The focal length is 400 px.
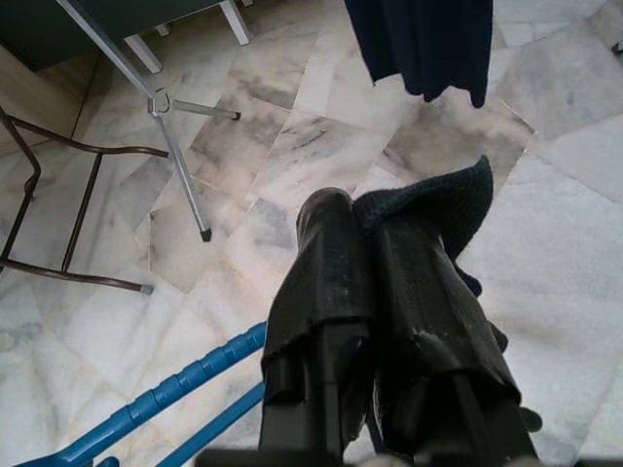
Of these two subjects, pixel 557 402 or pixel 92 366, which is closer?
pixel 557 402

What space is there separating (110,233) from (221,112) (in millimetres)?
502

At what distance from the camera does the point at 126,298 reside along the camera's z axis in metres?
1.077

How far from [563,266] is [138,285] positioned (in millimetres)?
988

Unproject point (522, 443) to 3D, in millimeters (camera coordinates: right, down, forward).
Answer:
(33, 33, 61)

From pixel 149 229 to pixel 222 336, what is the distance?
43.3 centimetres

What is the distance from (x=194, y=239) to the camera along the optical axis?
1093 millimetres

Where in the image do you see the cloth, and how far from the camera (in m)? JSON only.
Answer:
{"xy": [438, 210], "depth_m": 0.078}

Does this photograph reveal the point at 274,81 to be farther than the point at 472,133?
Yes

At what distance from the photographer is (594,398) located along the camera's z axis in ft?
2.207

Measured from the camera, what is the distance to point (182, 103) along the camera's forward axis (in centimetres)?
102.1

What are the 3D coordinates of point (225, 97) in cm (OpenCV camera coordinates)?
(-28.9, -44.1, 132.4)

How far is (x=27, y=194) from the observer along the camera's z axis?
47.49 inches

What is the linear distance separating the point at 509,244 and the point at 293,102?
0.740 meters

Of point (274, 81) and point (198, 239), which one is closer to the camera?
point (198, 239)

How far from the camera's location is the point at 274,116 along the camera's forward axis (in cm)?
121.2

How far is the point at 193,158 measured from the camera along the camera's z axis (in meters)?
1.241

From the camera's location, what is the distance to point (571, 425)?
0.667 metres
